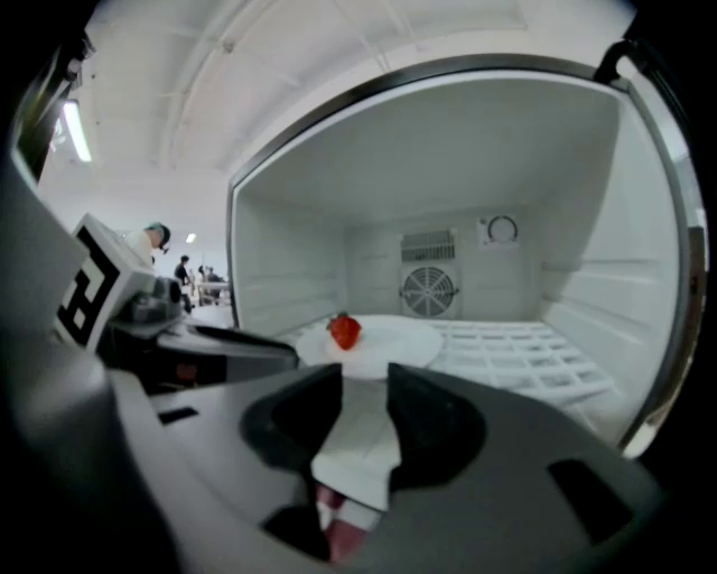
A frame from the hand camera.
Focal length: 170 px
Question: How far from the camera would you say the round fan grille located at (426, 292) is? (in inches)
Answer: 10.2 in.

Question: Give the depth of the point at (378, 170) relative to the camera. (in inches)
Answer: 5.9 in.

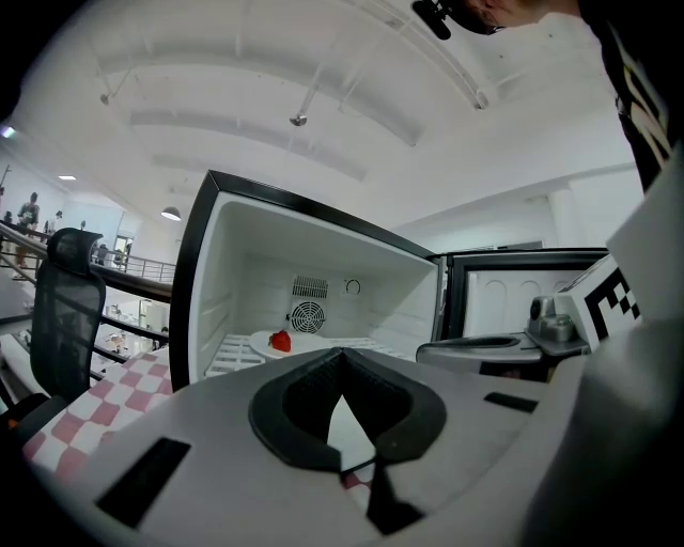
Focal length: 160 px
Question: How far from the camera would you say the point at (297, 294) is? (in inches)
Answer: 14.5 in.

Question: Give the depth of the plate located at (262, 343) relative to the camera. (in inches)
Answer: 9.9 in.

